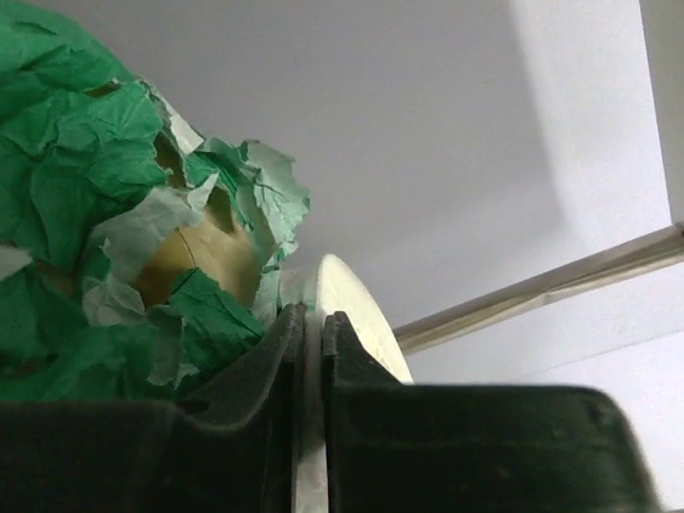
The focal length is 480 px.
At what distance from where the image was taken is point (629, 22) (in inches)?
10.59

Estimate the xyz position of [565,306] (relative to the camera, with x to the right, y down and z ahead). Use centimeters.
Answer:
(23.4, 5.3, 50.0)

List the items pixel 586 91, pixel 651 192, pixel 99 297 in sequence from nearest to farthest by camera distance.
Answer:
pixel 99 297, pixel 586 91, pixel 651 192

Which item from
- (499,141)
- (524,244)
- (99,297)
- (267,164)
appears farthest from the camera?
(524,244)

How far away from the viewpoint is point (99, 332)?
0.300 feet

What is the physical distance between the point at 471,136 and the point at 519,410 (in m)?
0.323

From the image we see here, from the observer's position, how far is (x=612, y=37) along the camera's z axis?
277 mm

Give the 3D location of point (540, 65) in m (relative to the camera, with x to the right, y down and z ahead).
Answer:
(0.122, -0.118, 0.295)

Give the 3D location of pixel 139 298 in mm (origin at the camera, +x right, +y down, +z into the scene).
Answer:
(-43, 9, 101)

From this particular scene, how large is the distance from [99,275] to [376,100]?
24.2cm

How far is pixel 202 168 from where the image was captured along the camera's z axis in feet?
0.401

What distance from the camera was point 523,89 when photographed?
30.7 centimetres

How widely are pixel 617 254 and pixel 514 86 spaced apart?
13.1 centimetres

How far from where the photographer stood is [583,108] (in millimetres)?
319

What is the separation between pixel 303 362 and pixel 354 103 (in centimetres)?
23.9

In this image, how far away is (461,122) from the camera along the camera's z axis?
1.060ft

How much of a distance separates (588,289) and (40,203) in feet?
1.093

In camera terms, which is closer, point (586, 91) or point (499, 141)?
point (586, 91)

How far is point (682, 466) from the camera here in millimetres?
476

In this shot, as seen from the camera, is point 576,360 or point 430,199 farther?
point 576,360

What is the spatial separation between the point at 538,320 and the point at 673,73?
332 millimetres

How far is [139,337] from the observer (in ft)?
0.312
